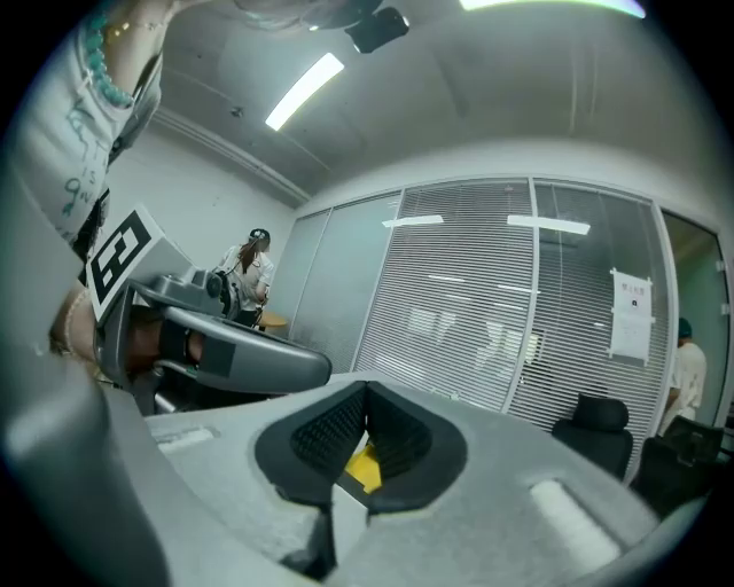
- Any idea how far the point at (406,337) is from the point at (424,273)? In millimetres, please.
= 502
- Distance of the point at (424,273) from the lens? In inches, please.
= 50.2
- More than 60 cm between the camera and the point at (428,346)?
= yes
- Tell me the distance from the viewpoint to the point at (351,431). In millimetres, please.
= 84
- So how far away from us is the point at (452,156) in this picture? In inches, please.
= 53.7
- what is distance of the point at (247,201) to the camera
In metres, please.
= 2.538
